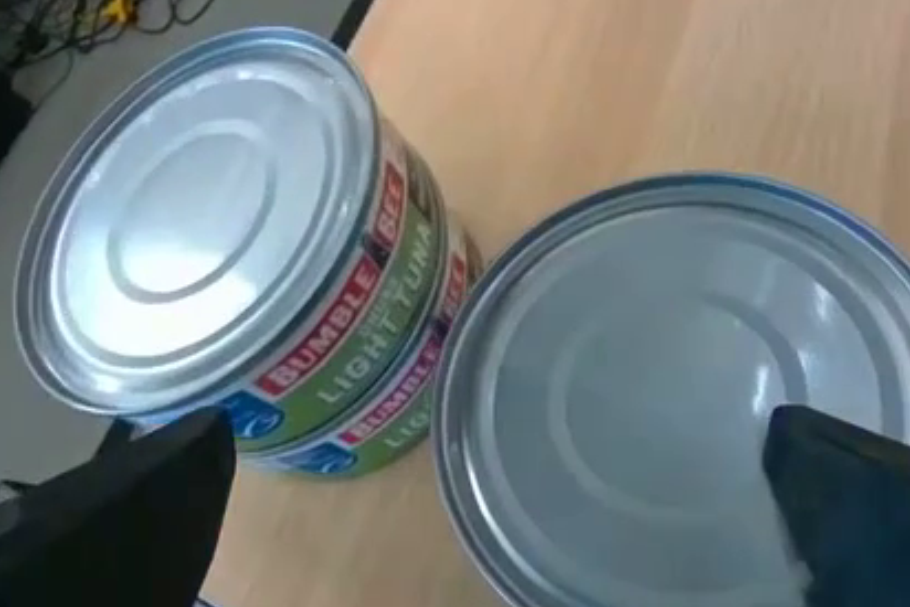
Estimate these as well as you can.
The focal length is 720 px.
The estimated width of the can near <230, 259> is 74 millimeters.
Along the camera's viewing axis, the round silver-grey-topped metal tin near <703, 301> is 113 millimeters out.
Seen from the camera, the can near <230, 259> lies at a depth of 121 millimeters.
